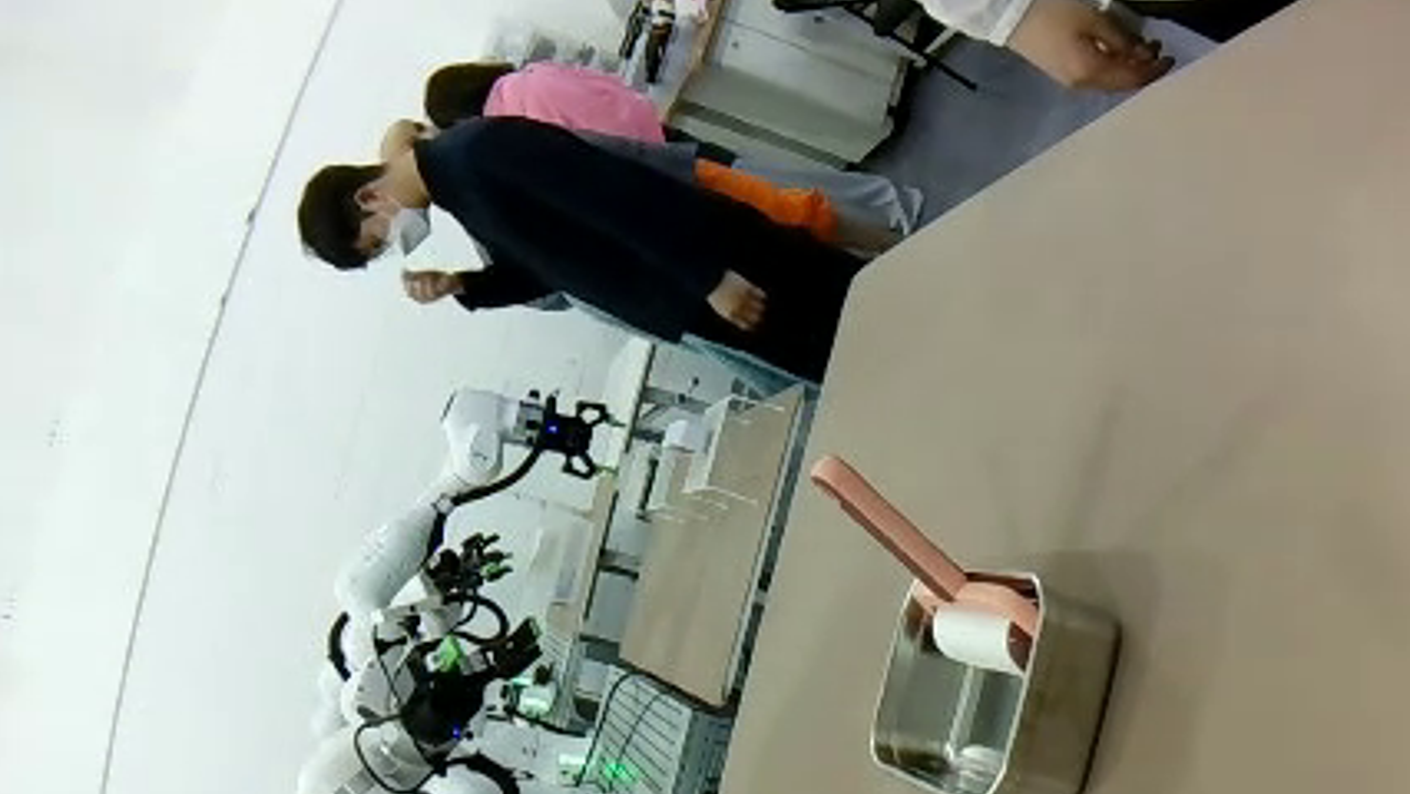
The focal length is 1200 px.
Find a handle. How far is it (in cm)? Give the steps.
Location: (885, 521)
Edge pixels: (819, 464), (959, 591)
Apparent size = √((959 - 819)² + (591 - 464)²) = 189 px
Physical size ≈ 10.6 cm
Distance from the camera = focal length · physical size / apparent size = 1200 · 10.6 / 189 = 67.3 cm
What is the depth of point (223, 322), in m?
3.71
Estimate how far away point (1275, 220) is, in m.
0.57
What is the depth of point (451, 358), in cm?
397.7
